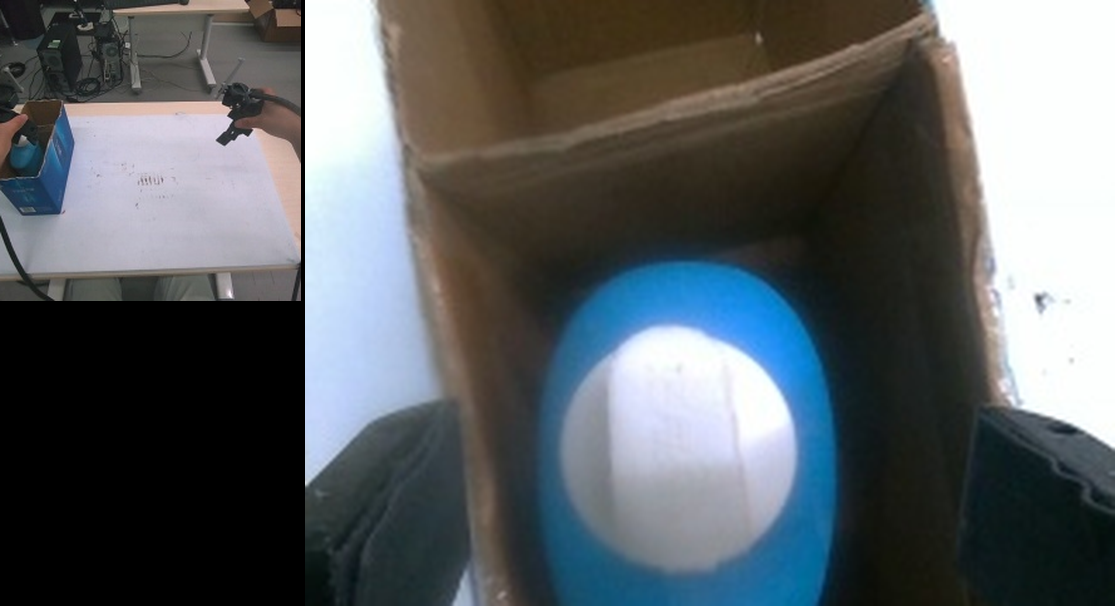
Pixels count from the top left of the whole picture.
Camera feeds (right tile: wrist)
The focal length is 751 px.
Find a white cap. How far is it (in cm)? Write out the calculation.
Pixel: (693, 476)
Edges: (626, 556), (730, 347)
Size in pixels = sqrt((730 - 626)^2 + (556 - 347)^2) = 233 px
Physical size ≈ 3.9 cm
Depth = focal length * physical size / size in pixels = 751 * 3.9 / 233 = 12.6 cm
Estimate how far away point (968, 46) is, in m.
0.292
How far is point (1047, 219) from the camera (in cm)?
28.6
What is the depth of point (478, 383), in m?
0.143
